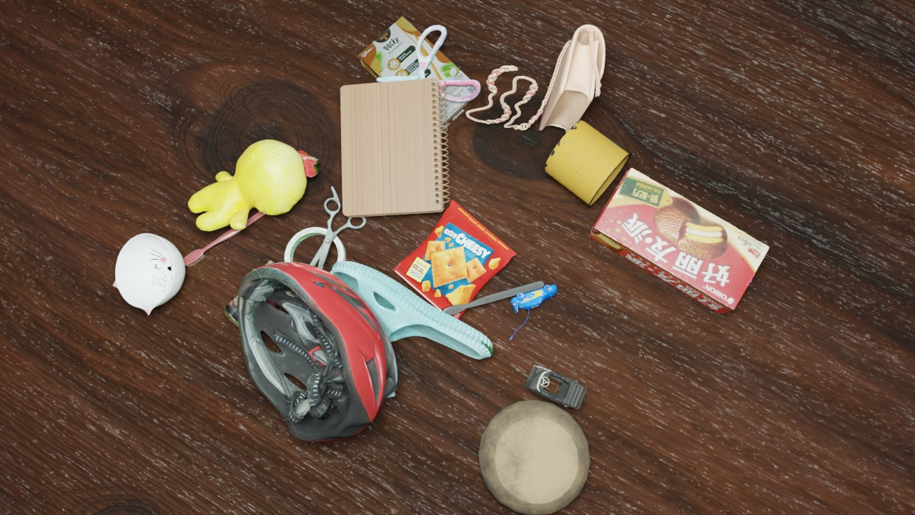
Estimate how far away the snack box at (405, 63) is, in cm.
108.5
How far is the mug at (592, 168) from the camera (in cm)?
101.2
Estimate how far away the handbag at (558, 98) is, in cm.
98.8
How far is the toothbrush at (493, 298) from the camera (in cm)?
99.9
